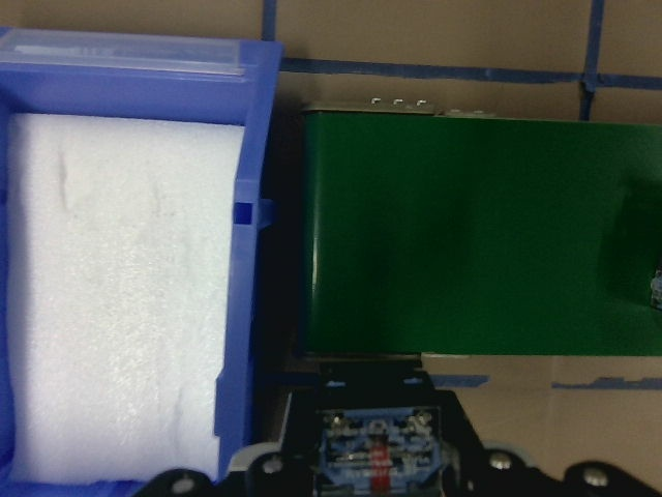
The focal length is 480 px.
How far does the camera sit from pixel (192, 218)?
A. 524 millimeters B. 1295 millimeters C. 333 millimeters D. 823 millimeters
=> C
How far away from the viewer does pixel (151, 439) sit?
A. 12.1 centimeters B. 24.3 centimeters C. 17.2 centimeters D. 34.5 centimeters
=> D
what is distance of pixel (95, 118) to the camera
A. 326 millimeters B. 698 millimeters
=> A
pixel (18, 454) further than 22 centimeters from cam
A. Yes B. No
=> A
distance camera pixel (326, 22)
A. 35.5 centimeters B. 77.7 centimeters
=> A
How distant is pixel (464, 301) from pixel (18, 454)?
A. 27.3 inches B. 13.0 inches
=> B
